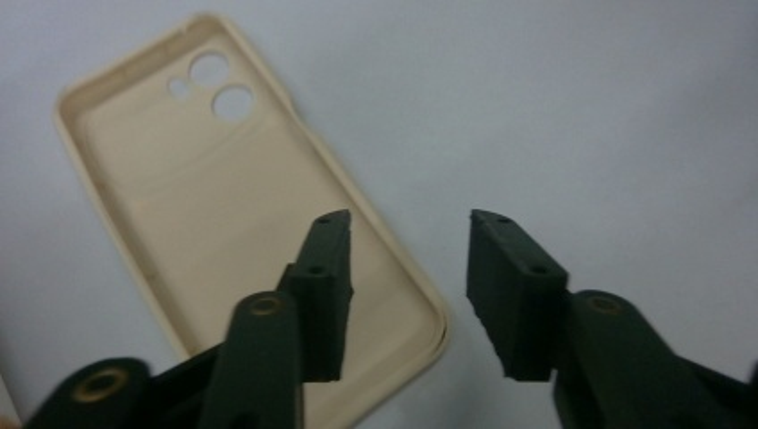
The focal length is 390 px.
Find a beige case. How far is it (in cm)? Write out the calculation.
Pixel: (211, 176)
Edges: (149, 303), (335, 161)
Size in the image = √((335 − 149)² + (303 − 161)²) = 234 px
True size ≈ 8.8 cm
Depth = focal length × true size ÷ size in the image = 390 × 8.8 ÷ 234 = 14.7 cm
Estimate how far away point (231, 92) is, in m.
0.169
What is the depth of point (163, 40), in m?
0.170
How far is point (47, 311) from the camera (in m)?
0.144
